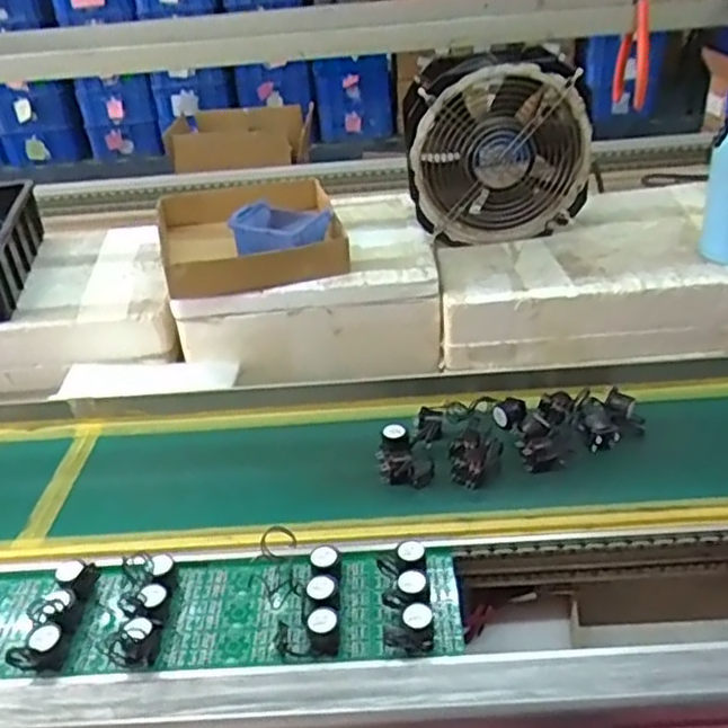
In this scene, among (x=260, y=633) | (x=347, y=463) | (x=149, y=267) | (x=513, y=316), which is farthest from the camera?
(x=149, y=267)

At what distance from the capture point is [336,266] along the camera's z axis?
87.8 cm

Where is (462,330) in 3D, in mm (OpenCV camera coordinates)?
(113, -38, 863)

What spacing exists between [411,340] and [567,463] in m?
0.28

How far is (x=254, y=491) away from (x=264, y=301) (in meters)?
0.24

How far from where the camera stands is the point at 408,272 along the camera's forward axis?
865 millimetres

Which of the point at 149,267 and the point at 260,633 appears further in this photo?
the point at 149,267

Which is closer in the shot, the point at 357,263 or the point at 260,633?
the point at 260,633

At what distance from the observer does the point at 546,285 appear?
839mm

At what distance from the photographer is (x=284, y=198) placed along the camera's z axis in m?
1.00

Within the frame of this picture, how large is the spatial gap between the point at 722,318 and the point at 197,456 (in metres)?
0.59

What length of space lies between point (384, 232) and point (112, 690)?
60.5cm

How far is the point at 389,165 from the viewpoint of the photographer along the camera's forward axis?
4.519 feet

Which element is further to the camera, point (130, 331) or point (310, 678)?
point (130, 331)

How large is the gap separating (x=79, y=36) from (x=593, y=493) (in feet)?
2.33

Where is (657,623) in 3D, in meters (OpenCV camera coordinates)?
(0.256, 0.227, 0.658)

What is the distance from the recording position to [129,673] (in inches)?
21.14

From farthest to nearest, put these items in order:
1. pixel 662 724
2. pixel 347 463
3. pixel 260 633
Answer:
1. pixel 347 463
2. pixel 260 633
3. pixel 662 724

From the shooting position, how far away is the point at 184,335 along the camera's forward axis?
90.0cm

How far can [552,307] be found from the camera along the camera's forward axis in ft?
2.75

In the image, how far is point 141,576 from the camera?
590 millimetres

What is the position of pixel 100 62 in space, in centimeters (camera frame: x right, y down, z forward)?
(-25.5, -29.3, 73.1)

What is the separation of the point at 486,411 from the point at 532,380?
59mm
